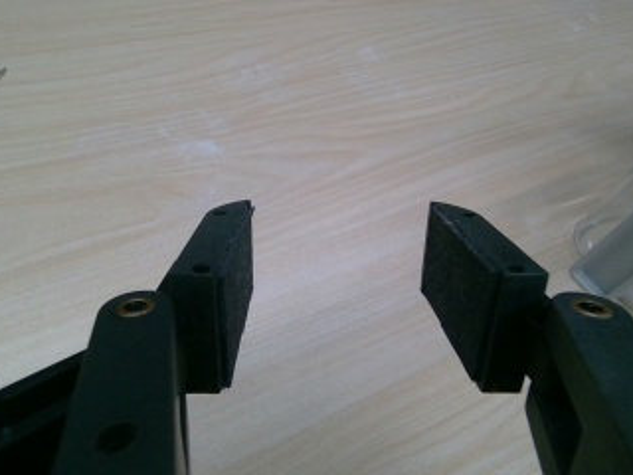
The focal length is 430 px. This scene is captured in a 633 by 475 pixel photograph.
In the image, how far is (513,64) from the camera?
37.2 centimetres

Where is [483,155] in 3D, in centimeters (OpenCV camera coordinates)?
(11.2, -5.5, 28.9)

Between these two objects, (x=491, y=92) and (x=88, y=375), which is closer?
(x=88, y=375)

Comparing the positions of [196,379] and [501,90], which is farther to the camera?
[501,90]

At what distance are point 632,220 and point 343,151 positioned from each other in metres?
0.156

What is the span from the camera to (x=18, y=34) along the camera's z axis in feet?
0.988

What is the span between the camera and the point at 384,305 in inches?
8.24

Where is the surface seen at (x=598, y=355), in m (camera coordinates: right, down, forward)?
(0.041, 0.017, 0.062)

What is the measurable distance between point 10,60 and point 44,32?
0.038 meters

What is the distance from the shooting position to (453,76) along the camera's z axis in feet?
1.132

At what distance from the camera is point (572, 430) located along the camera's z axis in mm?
67

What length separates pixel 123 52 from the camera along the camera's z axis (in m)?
0.305

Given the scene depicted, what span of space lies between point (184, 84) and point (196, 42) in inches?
2.14

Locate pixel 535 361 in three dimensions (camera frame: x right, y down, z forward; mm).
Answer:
(40, 23, 79)

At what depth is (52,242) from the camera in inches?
8.07

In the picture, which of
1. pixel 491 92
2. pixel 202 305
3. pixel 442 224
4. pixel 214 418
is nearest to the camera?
pixel 202 305

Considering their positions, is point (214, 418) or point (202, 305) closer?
point (202, 305)

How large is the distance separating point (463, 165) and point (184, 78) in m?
0.198

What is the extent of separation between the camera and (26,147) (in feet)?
0.784

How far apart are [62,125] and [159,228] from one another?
3.97 inches

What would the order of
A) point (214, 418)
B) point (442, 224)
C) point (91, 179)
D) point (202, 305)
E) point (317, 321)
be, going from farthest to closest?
point (91, 179), point (317, 321), point (214, 418), point (442, 224), point (202, 305)

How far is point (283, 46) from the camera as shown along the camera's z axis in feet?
1.108

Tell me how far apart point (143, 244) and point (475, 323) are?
172mm
